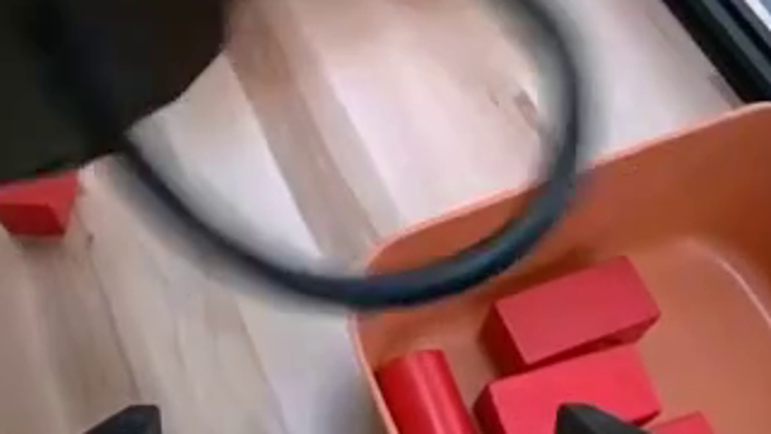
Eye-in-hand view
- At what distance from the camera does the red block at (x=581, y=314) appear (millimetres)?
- Estimated at 311 millimetres.
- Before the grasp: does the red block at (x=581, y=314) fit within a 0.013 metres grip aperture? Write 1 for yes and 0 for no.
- 0
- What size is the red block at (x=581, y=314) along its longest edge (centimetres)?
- Somewhere around 6.6 centimetres.
